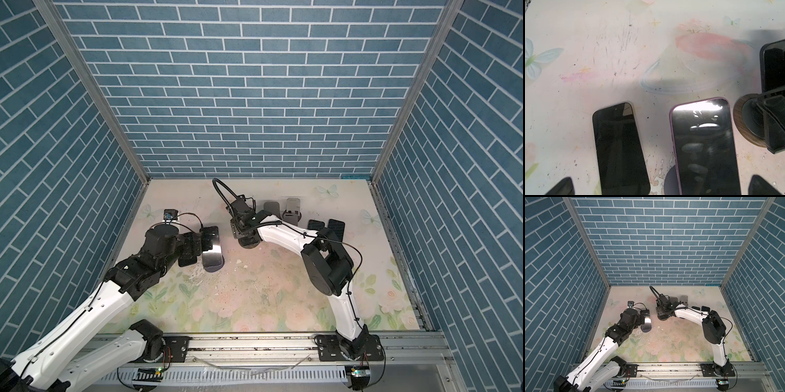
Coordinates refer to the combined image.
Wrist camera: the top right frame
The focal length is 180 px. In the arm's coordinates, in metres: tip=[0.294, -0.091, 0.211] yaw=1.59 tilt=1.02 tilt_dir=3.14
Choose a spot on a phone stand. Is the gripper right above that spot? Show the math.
Phone stand: pixel (745, 122)
Spot straight below the gripper: (653, 193)
Gap right in the picture ≈ 0.161 m
Gap up in the picture ≈ 0.100 m
Picture right, in the arm's axes = (cos(yaw), sin(yaw)) = (cos(1.59), sin(1.59)) = (-0.019, 1.000)
Picture up, in the arm's axes = (-sin(yaw), cos(yaw)) = (-1.000, -0.019)
Move = gap right × picture right + gap up × picture up = 0.161 × (-0.019, 1.000) + 0.100 × (-1.000, -0.019) = (-0.103, 0.159) m
New position = tip + move = (0.294, -0.091) + (-0.103, 0.159) = (0.191, 0.068) m
Length of the move = √((-0.103)² + 0.159²) = 0.189 m
Lined up (within 0.02 m)? 0.189 ≥ 0.02, so no
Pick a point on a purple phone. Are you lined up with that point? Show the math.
Purple phone: pixel (703, 155)
Spot straight below the gripper: (653, 193)
Gap right in the picture ≈ 0.055 m
Gap up in the picture ≈ 0.032 m
Picture right, in the arm's axes = (cos(yaw), sin(yaw)) = (cos(1.59), sin(1.59)) = (-0.019, 1.000)
Picture up, in the arm's axes = (-sin(yaw), cos(yaw)) = (-1.000, -0.019)
Move = gap right × picture right + gap up × picture up = 0.055 × (-0.019, 1.000) + 0.032 × (-1.000, -0.019) = (-0.033, 0.054) m
New position = tip + move = (0.294, -0.091) + (-0.033, 0.054) = (0.261, -0.037) m
Length of the move = √((-0.033)² + 0.054²) = 0.063 m
Lined up (within 0.02 m)? 0.063 ≥ 0.02, so no
